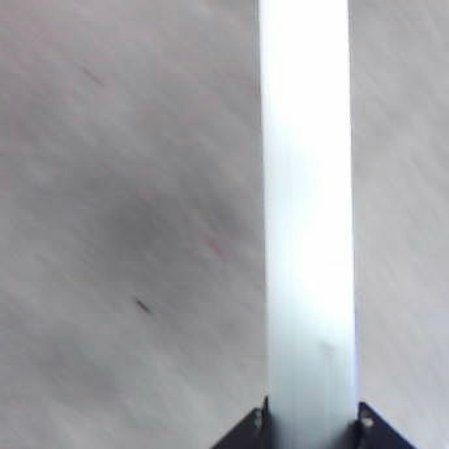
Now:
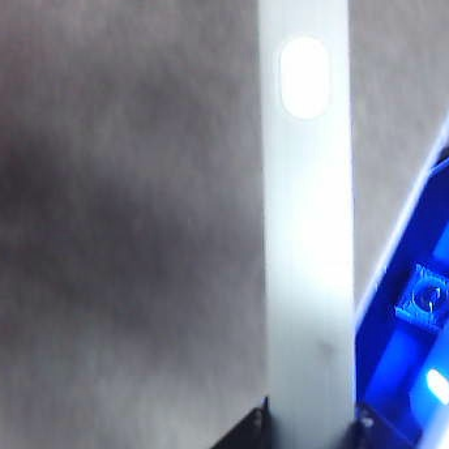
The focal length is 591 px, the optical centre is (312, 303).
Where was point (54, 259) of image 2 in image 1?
hidden
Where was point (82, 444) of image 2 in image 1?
hidden
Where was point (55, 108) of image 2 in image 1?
hidden
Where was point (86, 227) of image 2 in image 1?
hidden
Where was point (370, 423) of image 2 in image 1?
on the gripper
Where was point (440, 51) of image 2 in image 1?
out of view
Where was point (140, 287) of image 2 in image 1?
hidden
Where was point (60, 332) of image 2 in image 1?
hidden
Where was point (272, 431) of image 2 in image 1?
on the gripper
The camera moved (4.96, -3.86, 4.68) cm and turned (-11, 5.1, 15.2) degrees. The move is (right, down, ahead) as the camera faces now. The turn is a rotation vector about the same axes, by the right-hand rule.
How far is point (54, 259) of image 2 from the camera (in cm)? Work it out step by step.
In image 1: hidden, so can't triangulate
Estimated depth ≈ 22.0 cm
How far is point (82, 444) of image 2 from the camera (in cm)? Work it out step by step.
In image 1: hidden, so can't triangulate
Estimated depth ≈ 22.3 cm
